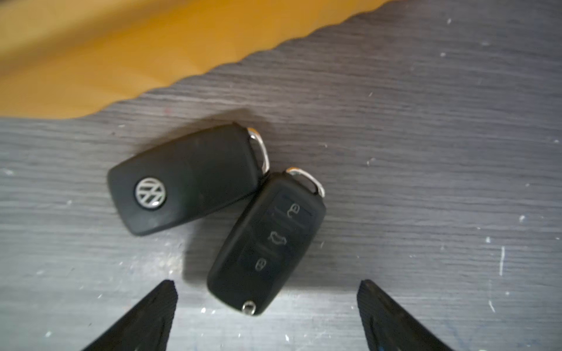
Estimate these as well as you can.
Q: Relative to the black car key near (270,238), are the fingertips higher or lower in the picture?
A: The fingertips are lower in the picture.
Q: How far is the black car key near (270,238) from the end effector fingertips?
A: Close to 2.8 cm.
